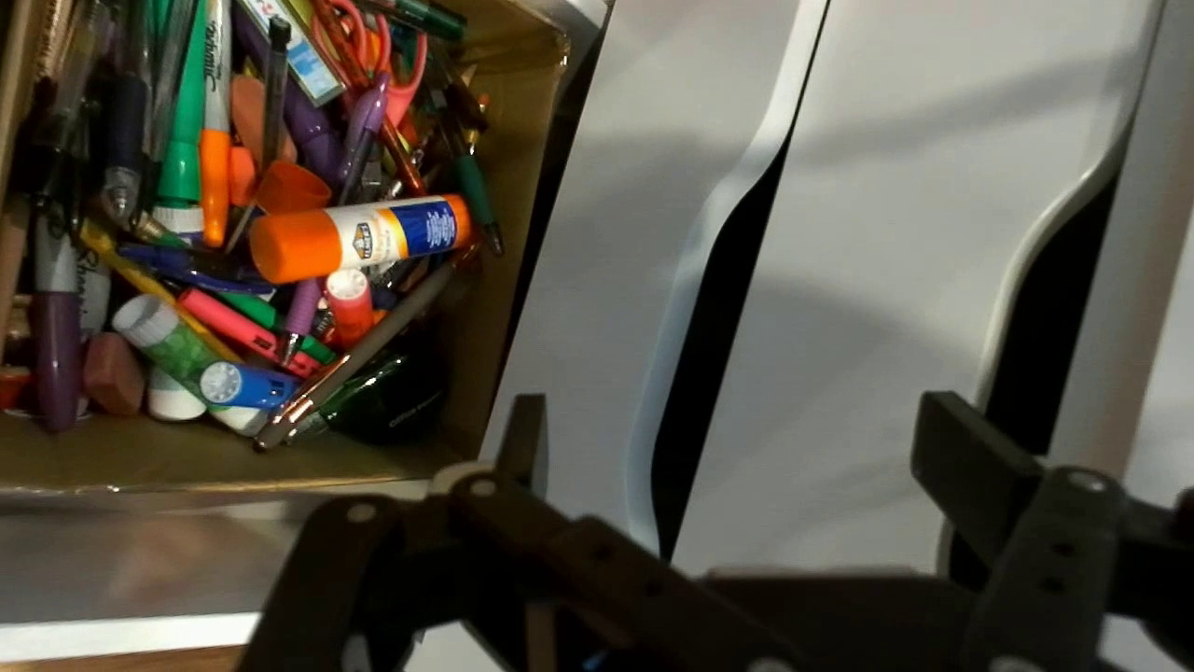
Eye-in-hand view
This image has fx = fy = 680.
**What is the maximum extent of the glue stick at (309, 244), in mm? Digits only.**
98

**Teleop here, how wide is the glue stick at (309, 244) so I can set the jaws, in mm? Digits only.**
26

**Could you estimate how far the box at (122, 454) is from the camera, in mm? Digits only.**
261

